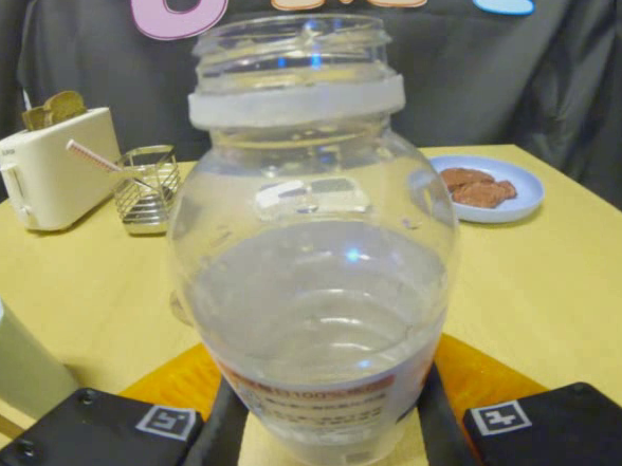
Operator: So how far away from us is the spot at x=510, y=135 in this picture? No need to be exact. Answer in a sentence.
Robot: The spot at x=510, y=135 appears at a camera distance of 27 inches.
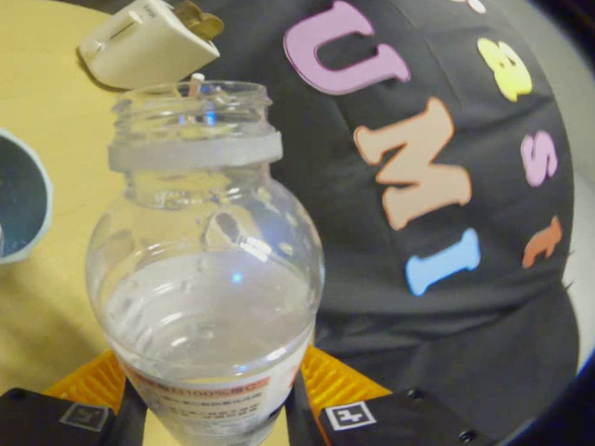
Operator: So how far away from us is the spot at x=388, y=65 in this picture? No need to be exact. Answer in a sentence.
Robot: The spot at x=388, y=65 appears at a camera distance of 26 inches.
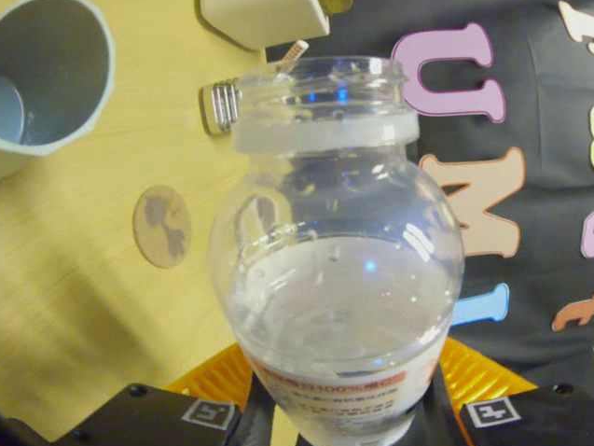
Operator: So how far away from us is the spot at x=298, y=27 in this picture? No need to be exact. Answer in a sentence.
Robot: The spot at x=298, y=27 appears at a camera distance of 15 inches.
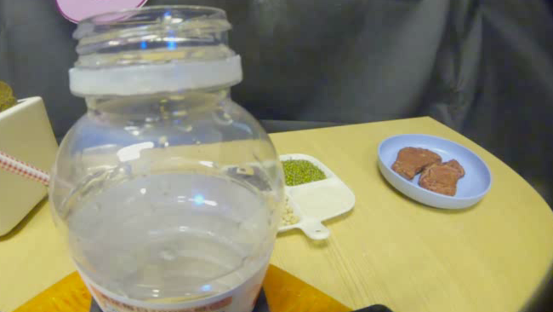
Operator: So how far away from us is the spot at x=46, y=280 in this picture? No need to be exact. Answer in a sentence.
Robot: The spot at x=46, y=280 appears at a camera distance of 7 inches.
